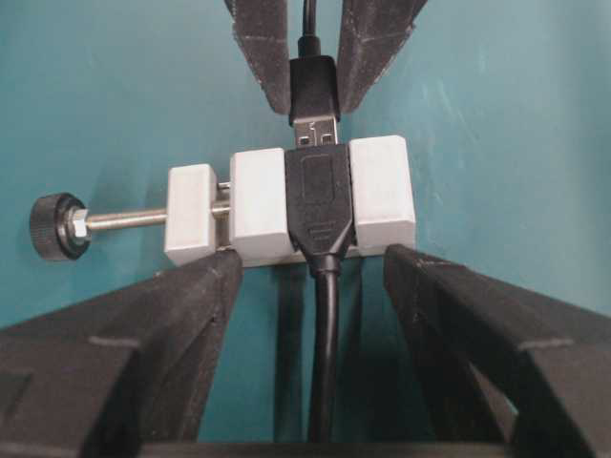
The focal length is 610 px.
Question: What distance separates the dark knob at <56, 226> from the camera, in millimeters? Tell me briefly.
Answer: Roughly 164 mm from the viewpoint.

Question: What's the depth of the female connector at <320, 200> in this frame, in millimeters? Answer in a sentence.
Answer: I'd say 149 mm.

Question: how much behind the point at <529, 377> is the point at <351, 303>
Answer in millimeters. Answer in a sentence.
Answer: I'd say 79 mm.

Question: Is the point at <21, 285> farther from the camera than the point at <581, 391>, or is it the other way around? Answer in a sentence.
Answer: The point at <21, 285> is deeper.

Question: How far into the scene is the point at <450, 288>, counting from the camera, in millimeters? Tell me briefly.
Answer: Looks like 120 mm.

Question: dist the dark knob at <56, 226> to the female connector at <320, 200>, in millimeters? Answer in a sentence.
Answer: That's roughly 72 mm.

